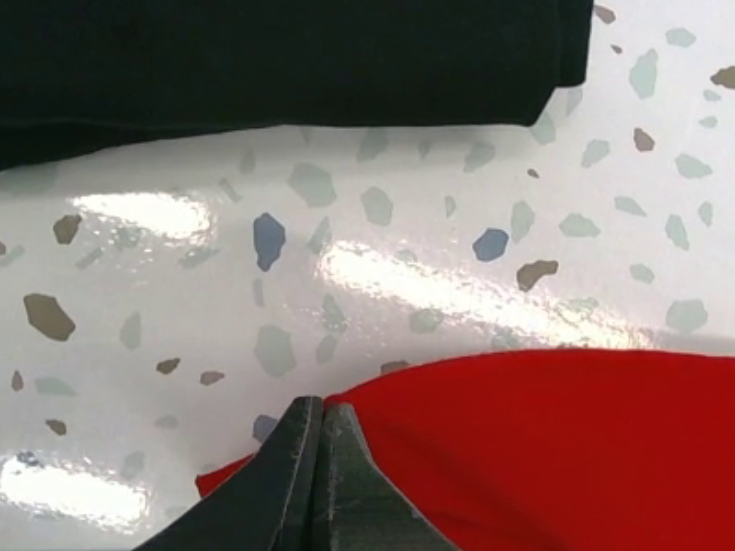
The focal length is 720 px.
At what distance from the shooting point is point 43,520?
0.830ft

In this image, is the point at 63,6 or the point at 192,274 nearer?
the point at 63,6

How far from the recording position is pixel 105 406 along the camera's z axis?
0.260 metres

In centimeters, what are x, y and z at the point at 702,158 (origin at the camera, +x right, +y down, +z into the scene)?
(14.3, -5.0, 30.7)

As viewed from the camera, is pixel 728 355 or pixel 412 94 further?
pixel 728 355

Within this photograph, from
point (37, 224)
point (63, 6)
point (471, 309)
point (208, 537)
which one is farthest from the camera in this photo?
point (471, 309)

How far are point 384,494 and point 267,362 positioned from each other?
0.182 metres

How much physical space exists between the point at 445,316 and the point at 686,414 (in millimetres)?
105

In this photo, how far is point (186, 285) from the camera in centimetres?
26.8

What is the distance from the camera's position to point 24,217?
0.260 m

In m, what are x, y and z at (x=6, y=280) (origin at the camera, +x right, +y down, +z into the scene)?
(-0.131, 0.002, 0.257)

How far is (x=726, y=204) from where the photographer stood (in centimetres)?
30.8

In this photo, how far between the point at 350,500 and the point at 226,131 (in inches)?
7.32

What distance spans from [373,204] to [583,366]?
0.341 ft

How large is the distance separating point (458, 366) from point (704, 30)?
0.183 meters

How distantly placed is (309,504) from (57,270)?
0.661ft

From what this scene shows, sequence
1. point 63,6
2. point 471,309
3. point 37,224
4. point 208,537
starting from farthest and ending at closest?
point 471,309
point 37,224
point 63,6
point 208,537

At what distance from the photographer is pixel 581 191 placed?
29.7cm

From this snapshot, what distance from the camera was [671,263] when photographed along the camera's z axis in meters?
0.301

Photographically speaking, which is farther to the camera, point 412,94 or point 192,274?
point 192,274

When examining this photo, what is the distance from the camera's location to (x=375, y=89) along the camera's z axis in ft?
0.761

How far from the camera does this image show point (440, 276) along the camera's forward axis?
0.284 metres

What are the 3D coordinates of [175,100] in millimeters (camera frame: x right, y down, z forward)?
(-57, -52, 215)
